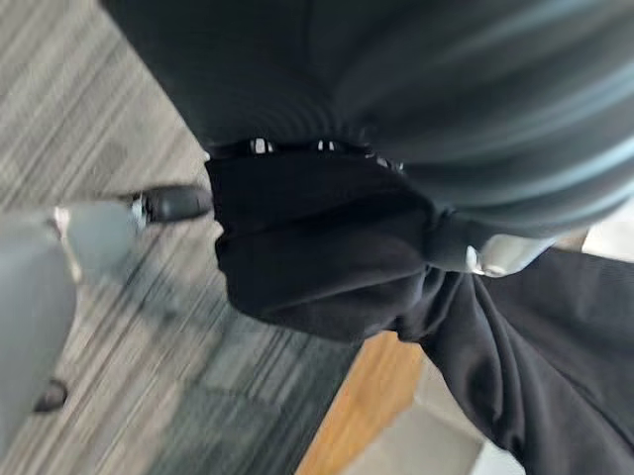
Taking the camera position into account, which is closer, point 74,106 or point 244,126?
point 244,126

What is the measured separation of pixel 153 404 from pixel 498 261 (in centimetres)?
71.0

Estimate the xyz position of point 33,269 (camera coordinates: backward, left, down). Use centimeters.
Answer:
(-19.5, 19.1, 1.5)

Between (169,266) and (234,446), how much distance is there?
44.7cm

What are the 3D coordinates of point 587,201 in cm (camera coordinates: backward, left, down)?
(-6.6, -5.8, -1.0)

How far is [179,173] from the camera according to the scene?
552 mm

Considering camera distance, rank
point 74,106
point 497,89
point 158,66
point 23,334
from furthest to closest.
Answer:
point 74,106
point 23,334
point 158,66
point 497,89

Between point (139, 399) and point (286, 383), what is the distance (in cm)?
30.3

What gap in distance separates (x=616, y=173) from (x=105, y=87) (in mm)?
660

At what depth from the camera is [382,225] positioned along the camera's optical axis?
10.6 cm

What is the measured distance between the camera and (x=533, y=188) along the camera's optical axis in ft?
0.21

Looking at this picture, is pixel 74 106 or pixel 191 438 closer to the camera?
pixel 74 106

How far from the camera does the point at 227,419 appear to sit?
0.67 m

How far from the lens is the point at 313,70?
0.06 m

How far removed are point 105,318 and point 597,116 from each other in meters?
0.67

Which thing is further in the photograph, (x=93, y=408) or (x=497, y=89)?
(x=93, y=408)

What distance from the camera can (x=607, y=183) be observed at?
0.205 ft

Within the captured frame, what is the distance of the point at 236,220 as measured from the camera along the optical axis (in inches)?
4.52

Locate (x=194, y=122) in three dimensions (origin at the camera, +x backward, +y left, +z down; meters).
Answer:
(-0.090, 0.040, -0.038)

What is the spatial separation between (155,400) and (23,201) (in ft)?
1.39

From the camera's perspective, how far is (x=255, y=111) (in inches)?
3.17

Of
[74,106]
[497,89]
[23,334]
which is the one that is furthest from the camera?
[74,106]

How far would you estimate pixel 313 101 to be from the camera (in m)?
0.07
